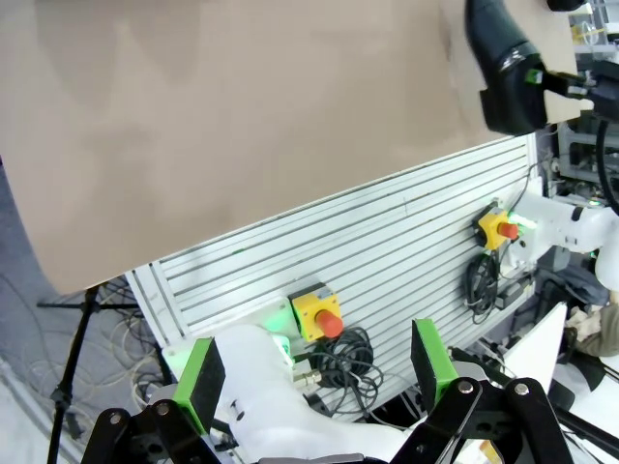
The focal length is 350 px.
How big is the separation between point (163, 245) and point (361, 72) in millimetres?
332

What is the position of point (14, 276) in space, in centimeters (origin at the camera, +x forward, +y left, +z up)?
(99.9, 114.7, -15.0)

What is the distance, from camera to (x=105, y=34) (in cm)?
28.6

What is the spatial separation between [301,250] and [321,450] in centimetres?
34.8

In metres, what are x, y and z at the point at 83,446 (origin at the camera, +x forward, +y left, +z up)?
(1.194, 1.075, -0.985)

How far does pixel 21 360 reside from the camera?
1061 millimetres

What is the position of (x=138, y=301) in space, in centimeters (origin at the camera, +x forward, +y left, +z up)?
(51.5, 27.9, -10.2)

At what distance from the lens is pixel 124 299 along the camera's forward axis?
116.0 cm

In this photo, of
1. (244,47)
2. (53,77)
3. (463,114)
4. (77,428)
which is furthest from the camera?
(77,428)

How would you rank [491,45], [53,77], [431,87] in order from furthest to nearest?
[431,87]
[491,45]
[53,77]

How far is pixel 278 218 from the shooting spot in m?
0.583

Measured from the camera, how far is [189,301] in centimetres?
55.2

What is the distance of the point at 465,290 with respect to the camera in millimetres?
857

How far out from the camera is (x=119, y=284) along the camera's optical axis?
113.4 cm

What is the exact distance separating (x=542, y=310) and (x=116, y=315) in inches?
118.69

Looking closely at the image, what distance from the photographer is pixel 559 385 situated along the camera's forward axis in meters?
1.399

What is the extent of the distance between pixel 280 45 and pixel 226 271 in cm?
35.9

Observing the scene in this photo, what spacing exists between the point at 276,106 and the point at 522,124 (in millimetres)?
346

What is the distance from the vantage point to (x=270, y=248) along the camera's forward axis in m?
0.591

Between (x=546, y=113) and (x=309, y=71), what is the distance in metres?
0.358

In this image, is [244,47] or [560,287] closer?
[244,47]

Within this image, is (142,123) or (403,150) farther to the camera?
(403,150)

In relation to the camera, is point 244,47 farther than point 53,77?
Yes
